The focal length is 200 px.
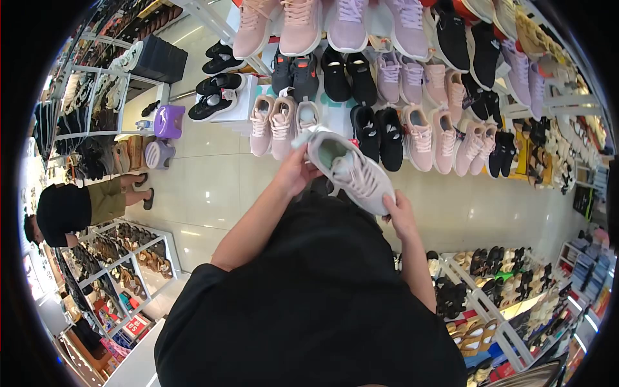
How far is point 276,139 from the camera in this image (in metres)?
0.70

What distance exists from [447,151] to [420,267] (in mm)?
516

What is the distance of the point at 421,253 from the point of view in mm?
382

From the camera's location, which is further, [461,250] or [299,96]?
[461,250]

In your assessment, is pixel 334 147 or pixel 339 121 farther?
pixel 339 121

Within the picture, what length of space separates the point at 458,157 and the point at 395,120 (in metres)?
0.34

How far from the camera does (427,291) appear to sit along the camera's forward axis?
362 millimetres

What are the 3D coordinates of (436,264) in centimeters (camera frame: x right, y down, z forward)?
(85.6, 42.9, 125.3)

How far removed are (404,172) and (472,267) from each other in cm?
111.7

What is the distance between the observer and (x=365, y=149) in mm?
663

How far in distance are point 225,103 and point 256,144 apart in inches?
9.77

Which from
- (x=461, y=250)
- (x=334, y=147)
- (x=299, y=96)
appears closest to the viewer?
(x=334, y=147)

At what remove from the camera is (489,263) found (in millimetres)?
1293

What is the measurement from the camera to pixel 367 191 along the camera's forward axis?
1.229 ft

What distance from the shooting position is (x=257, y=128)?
67.5cm

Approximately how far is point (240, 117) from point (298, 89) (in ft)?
0.94

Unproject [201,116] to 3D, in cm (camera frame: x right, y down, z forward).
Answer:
(-56.5, -42.2, 73.2)

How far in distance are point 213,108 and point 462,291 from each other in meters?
1.60

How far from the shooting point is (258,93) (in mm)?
700

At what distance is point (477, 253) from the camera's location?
125.5 centimetres

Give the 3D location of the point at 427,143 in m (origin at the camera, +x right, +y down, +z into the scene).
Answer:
(0.398, -0.237, 0.636)

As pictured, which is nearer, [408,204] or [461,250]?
[408,204]

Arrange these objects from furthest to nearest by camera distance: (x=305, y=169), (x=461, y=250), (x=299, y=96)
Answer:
(x=461, y=250)
(x=299, y=96)
(x=305, y=169)
